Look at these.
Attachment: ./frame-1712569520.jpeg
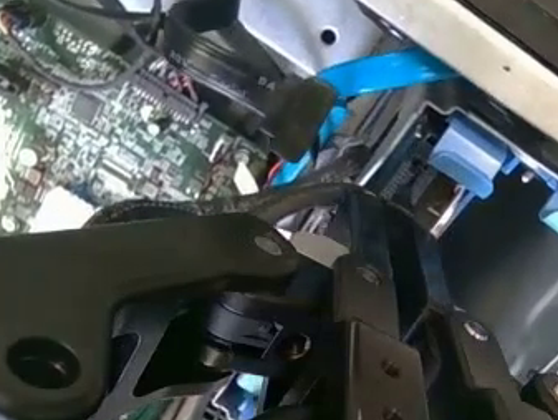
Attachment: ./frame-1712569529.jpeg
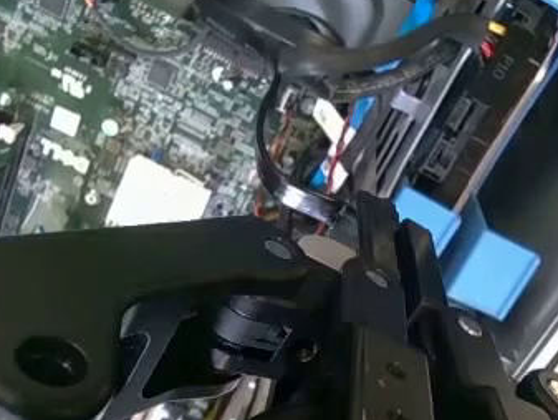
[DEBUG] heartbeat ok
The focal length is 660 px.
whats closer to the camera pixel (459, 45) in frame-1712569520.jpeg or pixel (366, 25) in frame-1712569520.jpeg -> That would be pixel (459, 45) in frame-1712569520.jpeg.
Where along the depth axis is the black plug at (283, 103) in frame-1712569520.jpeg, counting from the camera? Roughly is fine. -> 12cm, roughly.
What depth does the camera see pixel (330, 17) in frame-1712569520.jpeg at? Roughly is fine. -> The depth is 20cm.
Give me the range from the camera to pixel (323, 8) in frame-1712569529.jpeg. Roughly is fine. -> 33cm, roughly.
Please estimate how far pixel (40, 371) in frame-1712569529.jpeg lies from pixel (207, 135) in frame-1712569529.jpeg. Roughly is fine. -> 28cm or so.
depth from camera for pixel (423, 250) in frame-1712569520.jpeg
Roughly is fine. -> I'd say 15cm.
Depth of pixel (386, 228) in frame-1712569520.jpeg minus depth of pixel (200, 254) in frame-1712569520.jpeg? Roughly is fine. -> 5cm behind.
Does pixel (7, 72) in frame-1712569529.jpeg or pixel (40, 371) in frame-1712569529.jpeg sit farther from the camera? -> pixel (7, 72) in frame-1712569529.jpeg
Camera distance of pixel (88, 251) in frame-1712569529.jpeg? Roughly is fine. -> Looks like 9cm.
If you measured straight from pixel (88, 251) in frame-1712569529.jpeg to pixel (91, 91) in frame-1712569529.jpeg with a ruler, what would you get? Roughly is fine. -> roughly 28cm
